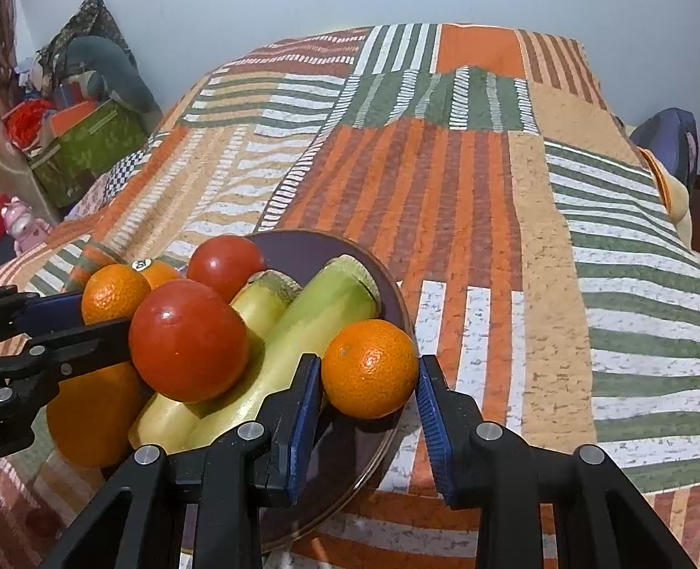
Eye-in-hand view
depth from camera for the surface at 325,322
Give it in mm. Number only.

136

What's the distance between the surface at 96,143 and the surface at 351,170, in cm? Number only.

140.9

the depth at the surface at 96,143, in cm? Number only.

106.5

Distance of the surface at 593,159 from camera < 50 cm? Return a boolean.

True

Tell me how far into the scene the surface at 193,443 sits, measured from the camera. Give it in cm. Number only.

11.7

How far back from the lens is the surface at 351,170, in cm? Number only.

26.3

